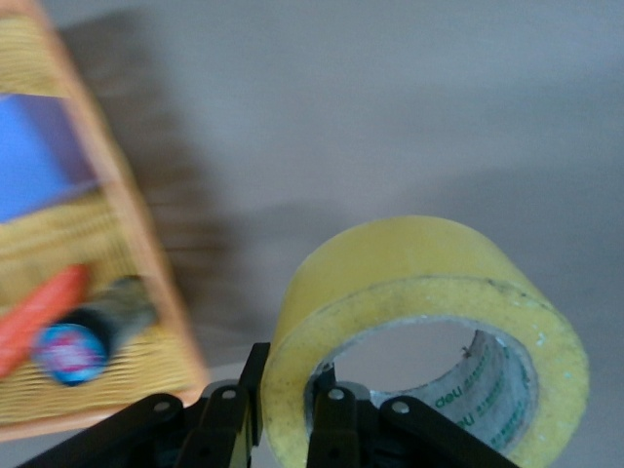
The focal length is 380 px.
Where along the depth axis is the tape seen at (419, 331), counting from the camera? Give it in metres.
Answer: Roughly 0.316 m.
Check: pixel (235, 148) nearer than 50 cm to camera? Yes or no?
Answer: Yes
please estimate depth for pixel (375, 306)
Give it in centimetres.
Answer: Looks like 11.1 cm.
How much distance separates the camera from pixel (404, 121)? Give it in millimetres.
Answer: It's roughly 267 mm from the lens.
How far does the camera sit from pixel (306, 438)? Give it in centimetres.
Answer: It's about 12.8 cm away.
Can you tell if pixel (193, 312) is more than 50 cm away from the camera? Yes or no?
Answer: No
